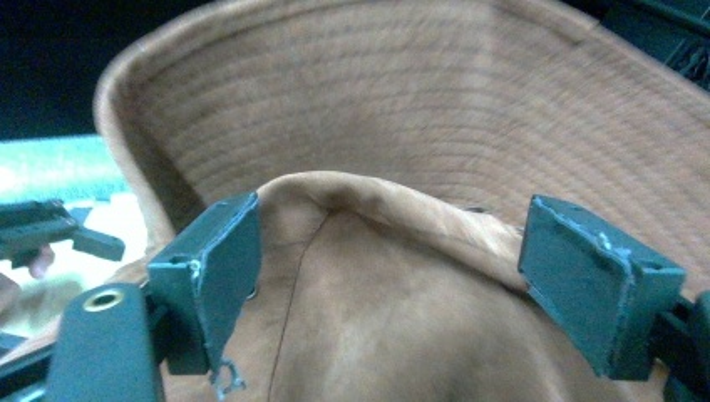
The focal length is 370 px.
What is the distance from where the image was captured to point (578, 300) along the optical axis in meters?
0.08

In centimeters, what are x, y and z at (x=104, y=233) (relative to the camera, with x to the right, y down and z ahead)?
(-22.0, 2.9, 31.9)

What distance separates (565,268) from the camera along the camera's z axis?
0.08 metres

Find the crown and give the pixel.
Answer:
[377,319]

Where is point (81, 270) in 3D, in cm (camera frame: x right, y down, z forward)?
(-25.2, 6.4, 33.3)

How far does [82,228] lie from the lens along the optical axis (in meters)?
0.31

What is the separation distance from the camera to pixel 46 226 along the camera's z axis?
292mm

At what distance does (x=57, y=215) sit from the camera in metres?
0.31

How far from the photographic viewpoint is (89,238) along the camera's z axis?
30.9 cm

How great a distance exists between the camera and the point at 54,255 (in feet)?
0.98

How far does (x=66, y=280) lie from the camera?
12.79 inches

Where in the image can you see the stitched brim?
[377,109]

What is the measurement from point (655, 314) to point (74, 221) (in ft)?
1.26
